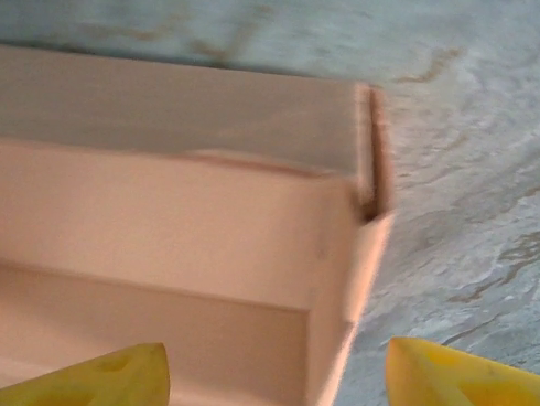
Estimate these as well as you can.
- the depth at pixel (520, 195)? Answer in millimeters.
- 116 mm
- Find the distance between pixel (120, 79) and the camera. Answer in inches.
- 3.9 in
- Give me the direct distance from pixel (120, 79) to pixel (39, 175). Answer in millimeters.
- 55 mm
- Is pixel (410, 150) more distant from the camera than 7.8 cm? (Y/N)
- Y
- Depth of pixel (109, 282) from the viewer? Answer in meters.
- 0.173 m
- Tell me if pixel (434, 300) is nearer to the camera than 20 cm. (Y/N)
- Y
